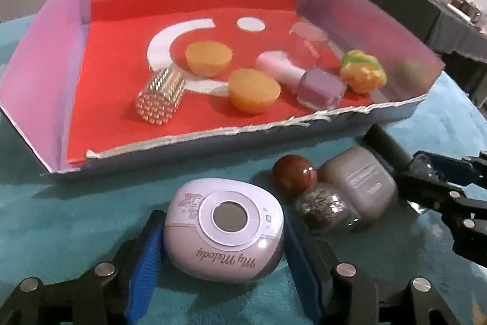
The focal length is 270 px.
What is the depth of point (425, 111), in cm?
23.6
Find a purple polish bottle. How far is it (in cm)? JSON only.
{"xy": [322, 87], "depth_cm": 19.1}
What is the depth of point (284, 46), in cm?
26.0
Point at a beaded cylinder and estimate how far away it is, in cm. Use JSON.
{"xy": [160, 93], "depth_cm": 14.9}
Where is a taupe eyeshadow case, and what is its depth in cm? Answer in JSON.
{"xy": [361, 182], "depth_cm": 14.1}
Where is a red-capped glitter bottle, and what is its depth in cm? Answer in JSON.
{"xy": [324, 213], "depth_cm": 11.9}
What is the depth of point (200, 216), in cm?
9.8
